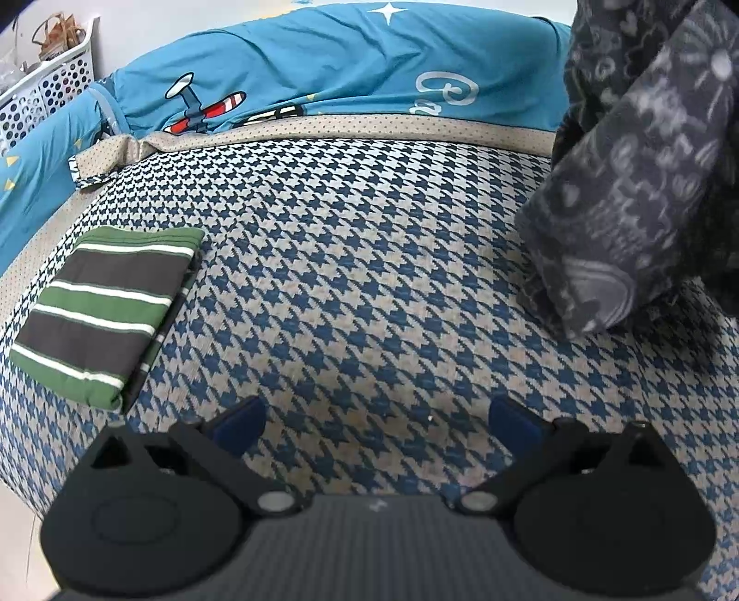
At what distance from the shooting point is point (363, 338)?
9.23 inches

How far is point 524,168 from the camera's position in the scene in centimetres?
33.5

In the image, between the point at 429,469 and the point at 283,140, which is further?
the point at 283,140

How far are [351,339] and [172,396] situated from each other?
0.445ft

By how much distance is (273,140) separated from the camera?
40.3cm

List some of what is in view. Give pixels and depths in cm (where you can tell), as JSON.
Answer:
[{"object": "bed", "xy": [360, 258], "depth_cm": 27.6}, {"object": "grey fleece", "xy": [646, 185]}]

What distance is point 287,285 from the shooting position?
0.263m

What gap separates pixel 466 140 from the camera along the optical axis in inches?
14.41

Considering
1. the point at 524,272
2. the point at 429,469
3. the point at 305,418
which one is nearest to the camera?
the point at 429,469

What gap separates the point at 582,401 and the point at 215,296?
283 mm

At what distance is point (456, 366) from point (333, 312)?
3.74 inches

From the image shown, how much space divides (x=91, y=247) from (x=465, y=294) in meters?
0.365

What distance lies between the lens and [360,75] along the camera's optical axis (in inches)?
13.89

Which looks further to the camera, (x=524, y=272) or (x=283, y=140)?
(x=283, y=140)

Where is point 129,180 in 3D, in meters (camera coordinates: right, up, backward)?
(-0.373, 0.207, -0.387)

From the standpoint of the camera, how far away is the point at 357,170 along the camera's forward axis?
0.341m

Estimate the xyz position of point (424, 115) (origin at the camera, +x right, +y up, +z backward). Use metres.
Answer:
(0.058, 0.249, -0.368)

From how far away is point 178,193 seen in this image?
0.348 meters
